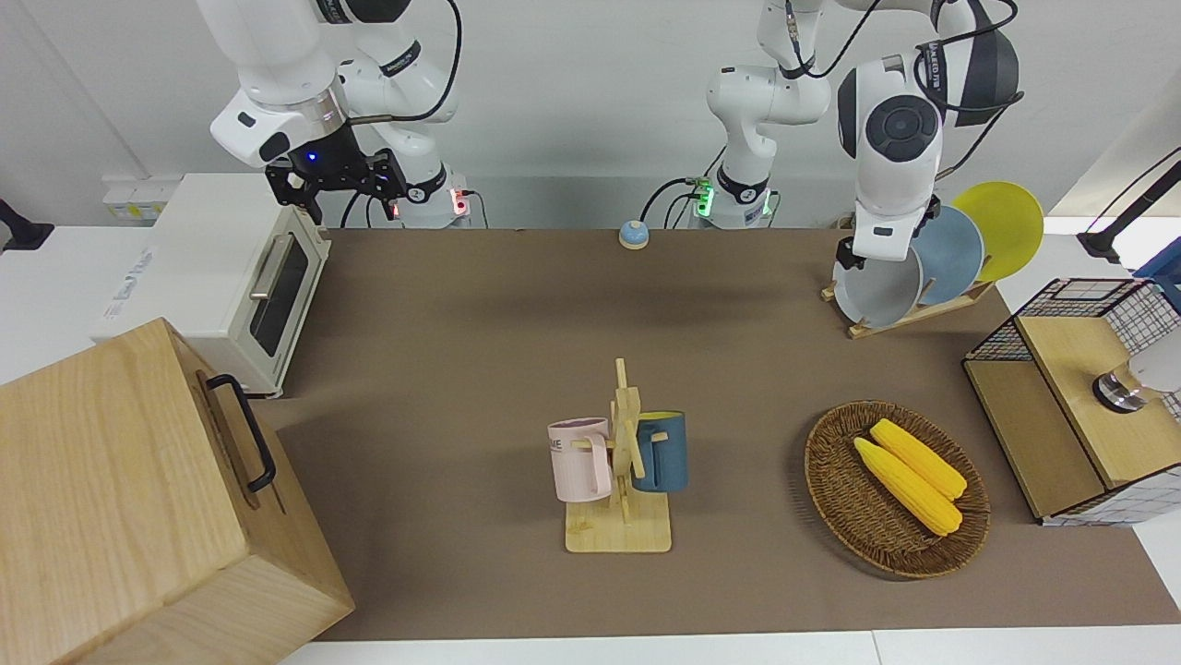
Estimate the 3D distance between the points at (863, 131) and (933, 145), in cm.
7.2
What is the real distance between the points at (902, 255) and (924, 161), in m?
0.143
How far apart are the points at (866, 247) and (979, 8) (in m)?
0.289
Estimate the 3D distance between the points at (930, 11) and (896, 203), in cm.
25.9
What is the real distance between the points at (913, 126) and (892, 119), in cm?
2.3
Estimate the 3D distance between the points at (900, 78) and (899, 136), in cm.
8.7
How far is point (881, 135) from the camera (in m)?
0.608
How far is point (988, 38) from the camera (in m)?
0.616
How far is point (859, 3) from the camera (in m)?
0.766
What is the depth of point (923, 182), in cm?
64.2
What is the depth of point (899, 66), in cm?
64.8
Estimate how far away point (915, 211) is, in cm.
70.4
